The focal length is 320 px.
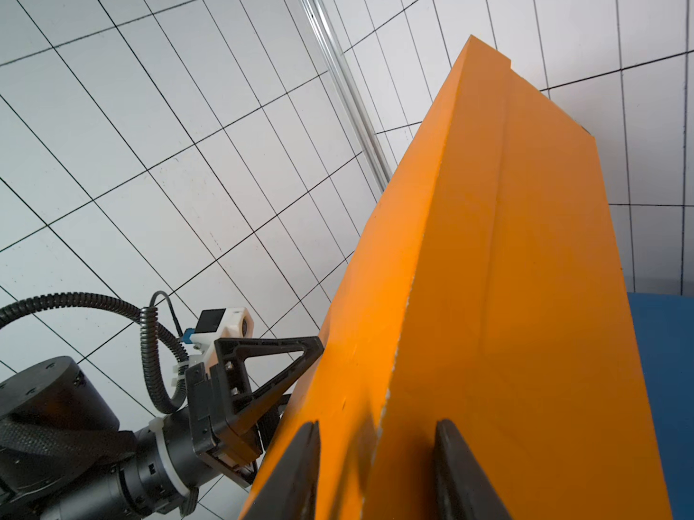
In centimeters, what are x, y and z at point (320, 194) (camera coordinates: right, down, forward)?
(-5.2, -13.2, 69.5)

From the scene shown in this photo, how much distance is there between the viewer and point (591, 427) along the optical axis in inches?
4.41

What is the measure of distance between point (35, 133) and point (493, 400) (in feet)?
2.088

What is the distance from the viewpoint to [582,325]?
0.135 m

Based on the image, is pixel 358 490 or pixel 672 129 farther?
pixel 672 129

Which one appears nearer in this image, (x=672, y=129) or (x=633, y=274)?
(x=672, y=129)

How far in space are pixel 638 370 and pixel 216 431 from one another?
0.789ft

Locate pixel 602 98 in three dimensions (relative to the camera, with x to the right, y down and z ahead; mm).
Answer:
(302, -178, 344)

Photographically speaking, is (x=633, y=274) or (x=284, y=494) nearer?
(x=284, y=494)

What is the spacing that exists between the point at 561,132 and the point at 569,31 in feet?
0.695

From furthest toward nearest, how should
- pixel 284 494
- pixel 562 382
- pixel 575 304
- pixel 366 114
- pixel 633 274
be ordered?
pixel 366 114 → pixel 633 274 → pixel 575 304 → pixel 562 382 → pixel 284 494

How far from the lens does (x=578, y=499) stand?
0.318 feet

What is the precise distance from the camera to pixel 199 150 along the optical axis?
579 millimetres

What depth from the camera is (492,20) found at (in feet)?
1.276

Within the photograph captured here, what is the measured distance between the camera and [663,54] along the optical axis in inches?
11.21

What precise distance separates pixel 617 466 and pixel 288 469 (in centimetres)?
12.2

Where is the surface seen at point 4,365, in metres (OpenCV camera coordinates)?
(-0.473, 0.138, 0.497)

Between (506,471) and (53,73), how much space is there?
0.660m

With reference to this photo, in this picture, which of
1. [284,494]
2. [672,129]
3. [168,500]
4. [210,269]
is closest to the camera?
[284,494]

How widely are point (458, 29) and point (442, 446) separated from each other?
0.511 m

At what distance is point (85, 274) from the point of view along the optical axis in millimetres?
527

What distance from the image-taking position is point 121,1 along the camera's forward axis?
1.641ft

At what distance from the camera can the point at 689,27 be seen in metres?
0.262
